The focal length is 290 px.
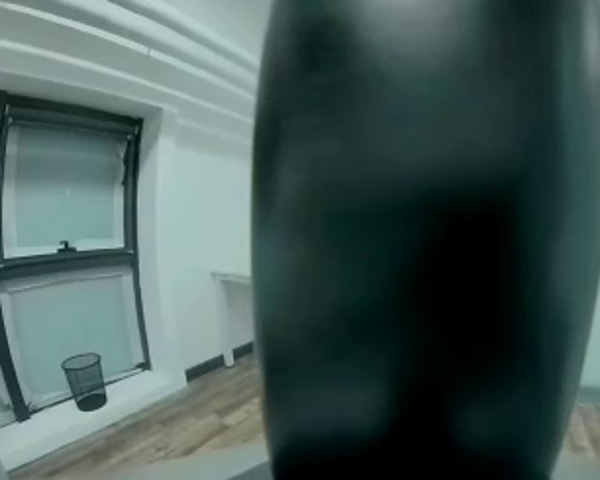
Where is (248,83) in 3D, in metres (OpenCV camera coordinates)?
(-0.395, -1.076, 2.031)

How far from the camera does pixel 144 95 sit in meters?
1.770

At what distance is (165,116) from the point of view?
1874 mm

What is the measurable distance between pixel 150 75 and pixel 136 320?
62.33 inches

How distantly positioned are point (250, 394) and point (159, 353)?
69.6 centimetres

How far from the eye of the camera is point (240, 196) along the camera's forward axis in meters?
2.454

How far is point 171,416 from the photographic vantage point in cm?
161.4

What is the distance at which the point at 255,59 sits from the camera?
1.775 metres

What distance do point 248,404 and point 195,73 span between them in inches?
82.79

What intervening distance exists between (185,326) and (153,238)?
0.635 m

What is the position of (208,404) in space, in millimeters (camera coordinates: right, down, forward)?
(-620, 999, 1737)

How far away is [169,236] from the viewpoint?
1950mm

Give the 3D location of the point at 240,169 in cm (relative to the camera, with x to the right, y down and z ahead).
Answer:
(-48.4, -56.1, 244.5)

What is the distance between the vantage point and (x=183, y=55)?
165.1cm

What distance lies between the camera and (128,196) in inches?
78.95

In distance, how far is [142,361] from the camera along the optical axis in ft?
6.876

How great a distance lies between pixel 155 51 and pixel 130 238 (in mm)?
1146
